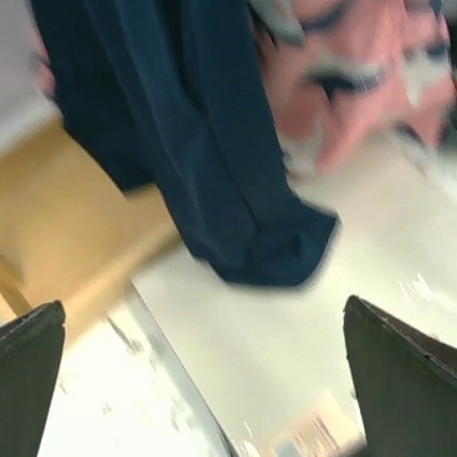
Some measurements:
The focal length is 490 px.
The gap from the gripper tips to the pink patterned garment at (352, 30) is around 243 millimeters.
